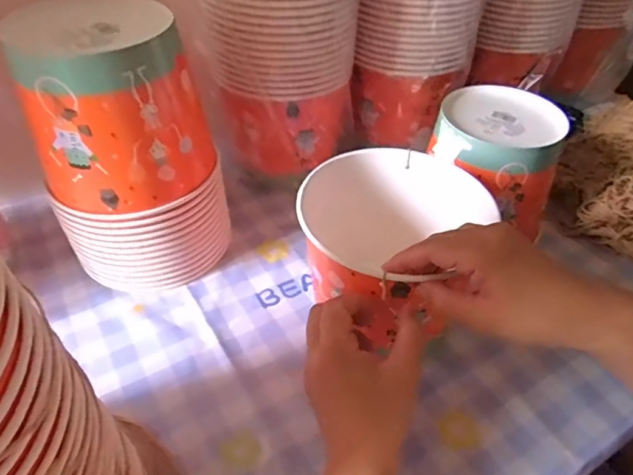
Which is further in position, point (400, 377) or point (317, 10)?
point (317, 10)

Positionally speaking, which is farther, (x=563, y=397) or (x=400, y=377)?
(x=563, y=397)

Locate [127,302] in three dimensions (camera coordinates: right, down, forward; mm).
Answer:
(-188, 66, 481)

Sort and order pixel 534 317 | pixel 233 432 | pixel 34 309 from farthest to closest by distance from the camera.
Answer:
pixel 233 432, pixel 534 317, pixel 34 309

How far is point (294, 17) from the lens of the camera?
0.466 metres

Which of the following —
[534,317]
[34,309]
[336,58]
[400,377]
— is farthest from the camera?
[336,58]

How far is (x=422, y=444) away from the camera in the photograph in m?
0.374

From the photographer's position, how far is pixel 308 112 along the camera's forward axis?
554 millimetres

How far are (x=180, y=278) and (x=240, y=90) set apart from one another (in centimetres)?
21.0

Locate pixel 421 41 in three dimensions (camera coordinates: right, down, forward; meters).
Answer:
(0.117, -0.217, 0.546)

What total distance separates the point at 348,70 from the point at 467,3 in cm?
14.5

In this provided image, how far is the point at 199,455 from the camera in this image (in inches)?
14.48

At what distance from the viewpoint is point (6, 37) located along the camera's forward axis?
373 millimetres

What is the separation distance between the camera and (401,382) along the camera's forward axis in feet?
1.034

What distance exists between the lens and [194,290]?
495 mm

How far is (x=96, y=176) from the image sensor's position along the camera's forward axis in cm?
40.9

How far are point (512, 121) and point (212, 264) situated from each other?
35.7 cm

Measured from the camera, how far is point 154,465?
36.3 centimetres

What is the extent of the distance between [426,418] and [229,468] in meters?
0.166

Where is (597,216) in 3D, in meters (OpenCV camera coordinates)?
(0.330, -0.024, 0.549)

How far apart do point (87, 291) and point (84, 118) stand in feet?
0.627

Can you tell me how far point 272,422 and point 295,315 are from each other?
0.116 meters

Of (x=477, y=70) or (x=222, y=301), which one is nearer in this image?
(x=222, y=301)
